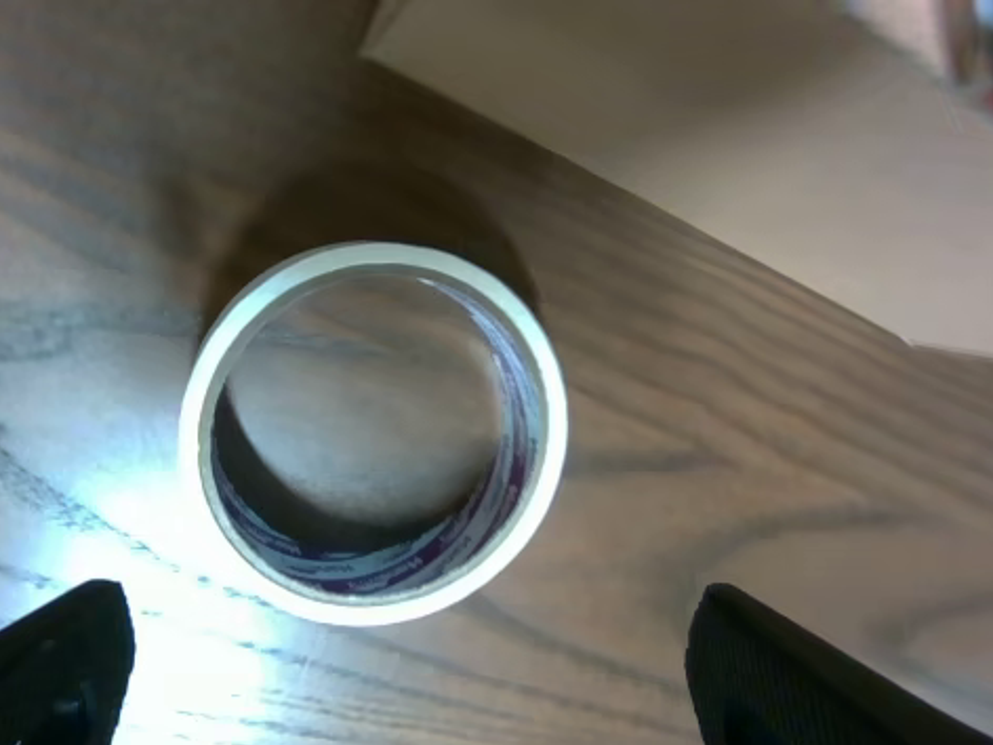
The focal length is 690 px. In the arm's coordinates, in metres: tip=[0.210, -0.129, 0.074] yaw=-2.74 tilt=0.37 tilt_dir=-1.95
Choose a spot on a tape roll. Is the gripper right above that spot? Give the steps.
Tape roll: at (388, 586)
Spot straight below the gripper: (313, 446)
Gap right in the image: about 0.016 m
Gap up in the image: about -0.032 m
Image right, in the arm's axes = (cos(yaw), sin(yaw)) = (cos(-2.74), sin(-2.74)) = (-0.920, -0.391)
Image up, in the arm's axes = (-sin(yaw), cos(yaw)) = (0.391, -0.920)
Move = gap right * image right + gap up * image up = 0.016 * (-0.920, -0.391) + (-0.032) * (0.391, -0.920) = (-0.027, 0.023) m
New position = tip + move = (0.210, -0.129) + (-0.027, 0.023) = (0.183, -0.106) m
Distance to move = sqrt((-0.027)^2 + 0.023^2) = 0.035 m
Lined up (within 0.02 m)? 0.035 >= 0.02, so no
